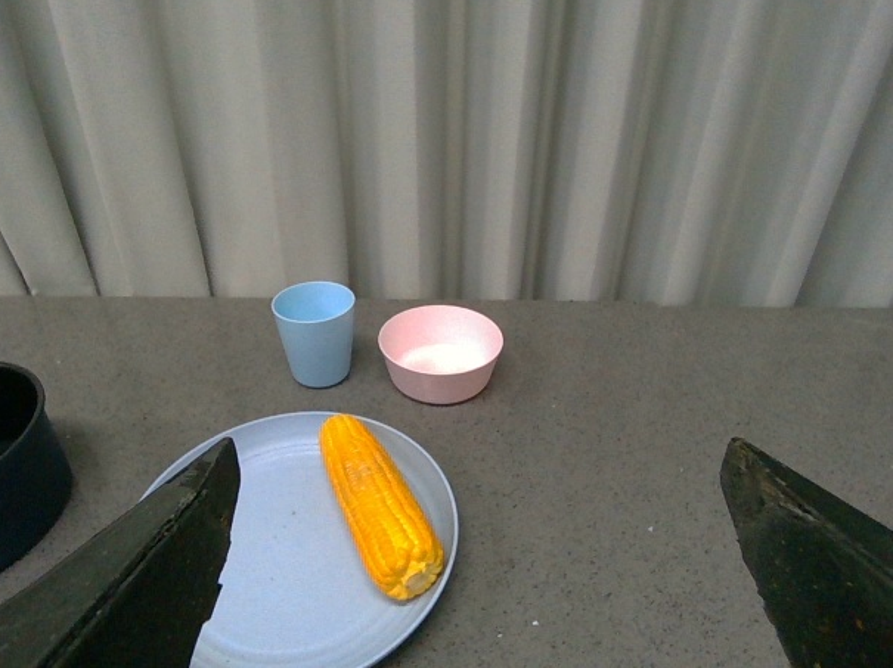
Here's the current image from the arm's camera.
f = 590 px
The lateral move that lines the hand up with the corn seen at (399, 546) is 22 millimetres left.
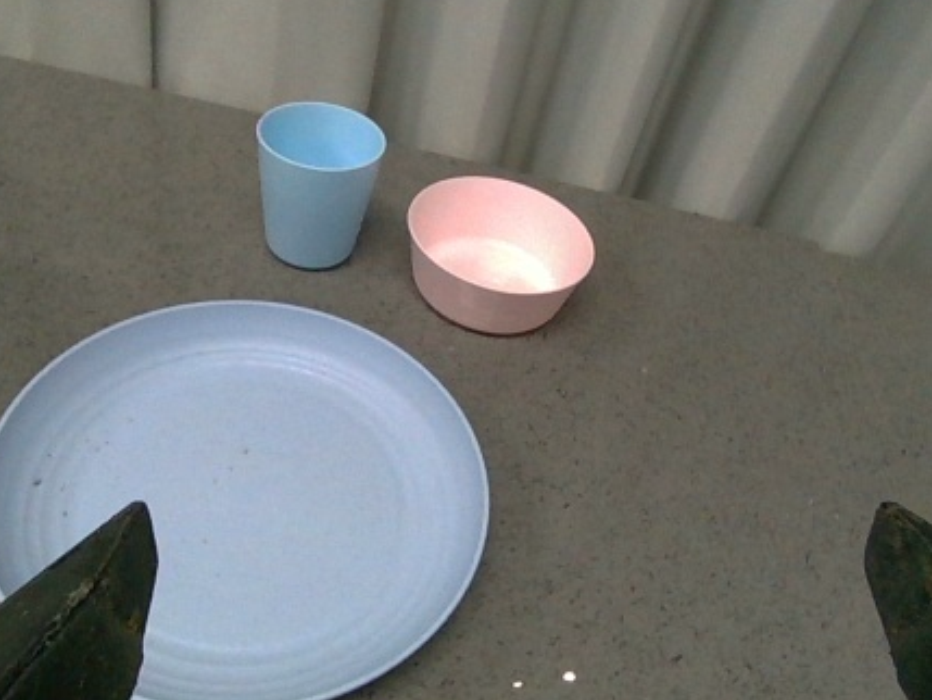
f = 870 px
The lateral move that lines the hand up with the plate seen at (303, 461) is 68 millimetres left.
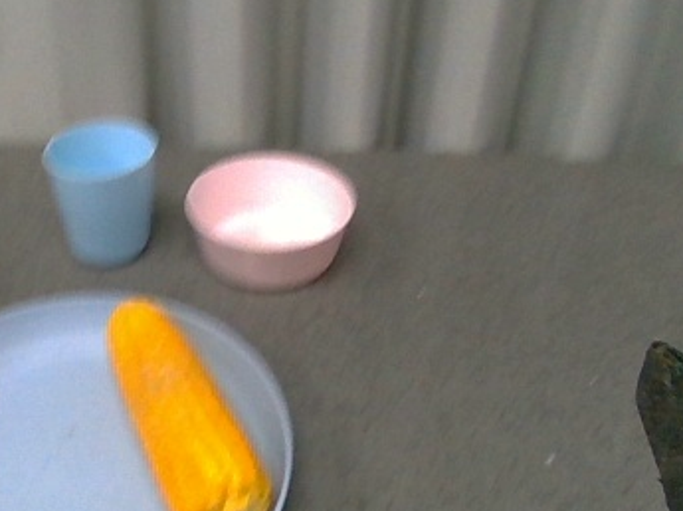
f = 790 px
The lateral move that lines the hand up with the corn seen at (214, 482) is 18 millimetres left.
